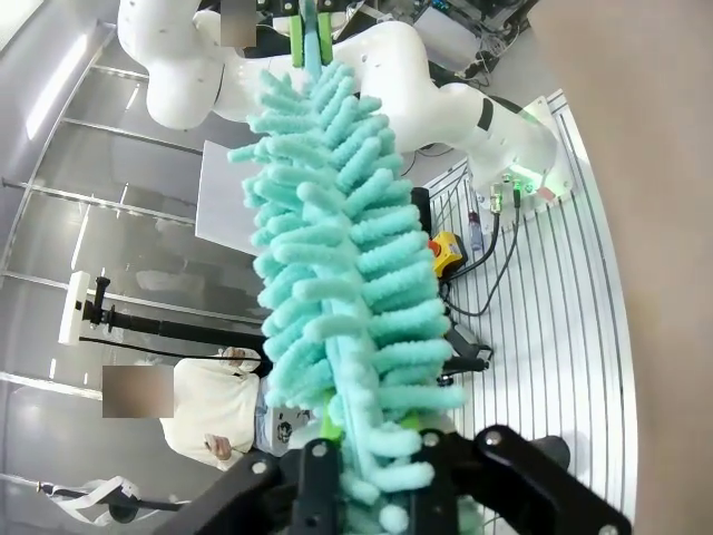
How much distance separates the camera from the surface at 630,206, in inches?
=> The depth is 16.2 inches.
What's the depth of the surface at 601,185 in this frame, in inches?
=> Estimated at 17.9 inches.
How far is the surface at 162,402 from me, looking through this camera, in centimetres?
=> Close to 146.3 centimetres.
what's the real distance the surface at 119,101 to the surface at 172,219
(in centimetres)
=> roughly 118.7 centimetres
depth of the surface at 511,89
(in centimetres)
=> Roughly 189.5 centimetres from the viewpoint.
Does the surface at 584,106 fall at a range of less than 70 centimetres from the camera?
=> Yes
